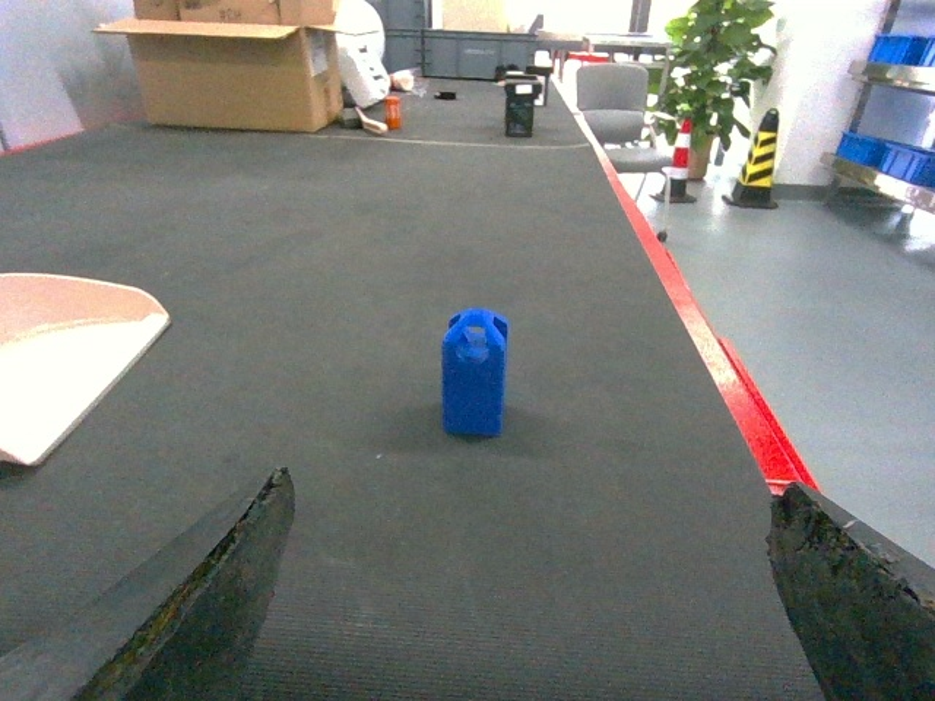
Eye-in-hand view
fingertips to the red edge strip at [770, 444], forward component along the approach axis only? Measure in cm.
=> 29.0 cm
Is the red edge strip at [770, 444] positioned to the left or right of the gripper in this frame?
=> right
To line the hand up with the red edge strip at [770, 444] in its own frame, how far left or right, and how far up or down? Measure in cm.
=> 21.4 cm to the right, then 21.5 cm down
